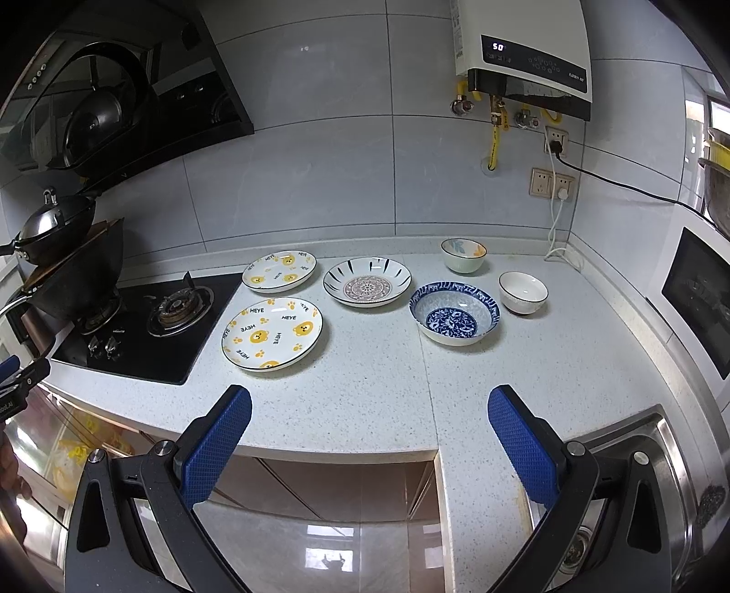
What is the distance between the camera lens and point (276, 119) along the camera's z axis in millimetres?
584

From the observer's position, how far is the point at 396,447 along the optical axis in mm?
325

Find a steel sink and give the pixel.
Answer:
[666,465]

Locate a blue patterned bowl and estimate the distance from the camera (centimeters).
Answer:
[455, 313], 54.1 centimeters

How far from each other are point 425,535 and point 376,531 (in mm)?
189

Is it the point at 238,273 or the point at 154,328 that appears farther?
the point at 238,273

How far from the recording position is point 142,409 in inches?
14.33

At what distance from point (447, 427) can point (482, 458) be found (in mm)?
68

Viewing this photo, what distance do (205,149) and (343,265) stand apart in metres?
0.54

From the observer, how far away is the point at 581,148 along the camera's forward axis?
0.57 m

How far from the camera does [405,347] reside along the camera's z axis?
48.1 cm

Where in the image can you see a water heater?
[524, 49]

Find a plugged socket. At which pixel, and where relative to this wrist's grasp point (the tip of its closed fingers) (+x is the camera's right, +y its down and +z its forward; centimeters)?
(556,182), offset (59.0, -42.5, 52.7)

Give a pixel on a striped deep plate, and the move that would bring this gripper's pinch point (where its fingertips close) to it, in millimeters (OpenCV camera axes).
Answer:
[367,282], offset (3, -97, 546)

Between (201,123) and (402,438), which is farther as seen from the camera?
(201,123)

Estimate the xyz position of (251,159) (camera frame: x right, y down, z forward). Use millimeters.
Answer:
(-315, -406, 645)

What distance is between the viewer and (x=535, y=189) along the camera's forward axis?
68.2 cm

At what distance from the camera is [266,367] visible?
443 mm

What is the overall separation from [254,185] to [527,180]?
0.80 m

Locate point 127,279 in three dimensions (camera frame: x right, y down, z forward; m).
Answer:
(-0.961, -0.110, 0.816)

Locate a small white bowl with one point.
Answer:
[523, 292]

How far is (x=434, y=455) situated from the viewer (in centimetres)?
32.6

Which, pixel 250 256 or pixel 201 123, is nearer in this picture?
pixel 201 123
